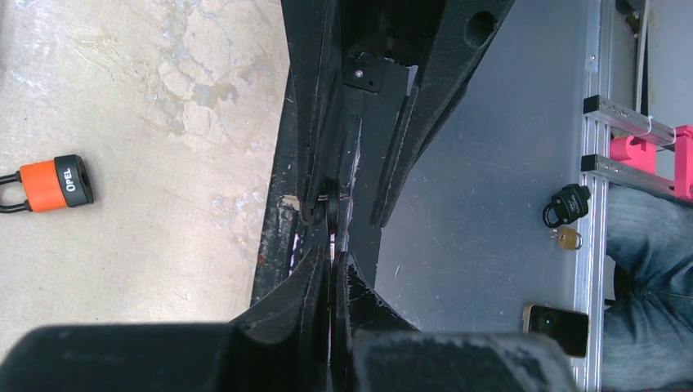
How wide does the black padlock at column 569, row 200 measure? In cm, please. No need to be exact. Write numbers in words.
five centimetres

i need the depth for the black padlock at column 569, row 200
In cm, please. No need to be exact. Write numbers in words.
fifty-nine centimetres

